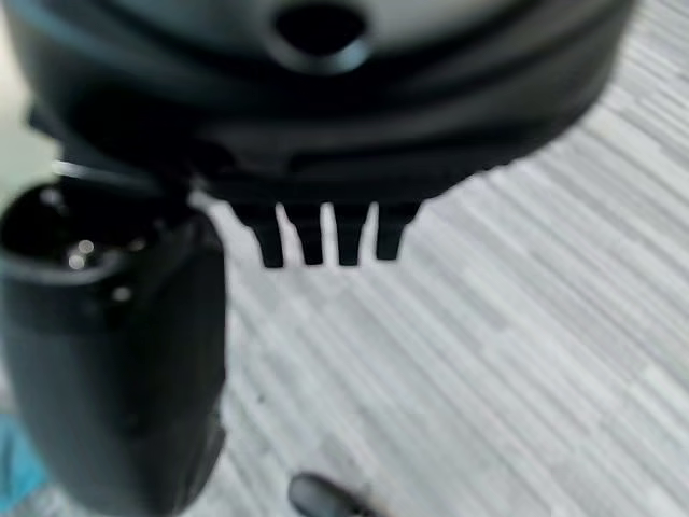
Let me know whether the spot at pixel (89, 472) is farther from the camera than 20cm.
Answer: no
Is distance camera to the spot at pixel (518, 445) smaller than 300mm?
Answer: no
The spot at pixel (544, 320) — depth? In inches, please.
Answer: 24.4in
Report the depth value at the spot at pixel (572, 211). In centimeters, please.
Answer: 71.5cm
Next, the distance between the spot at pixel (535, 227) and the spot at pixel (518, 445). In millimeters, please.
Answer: 432mm
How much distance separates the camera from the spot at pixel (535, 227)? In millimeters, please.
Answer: 700mm
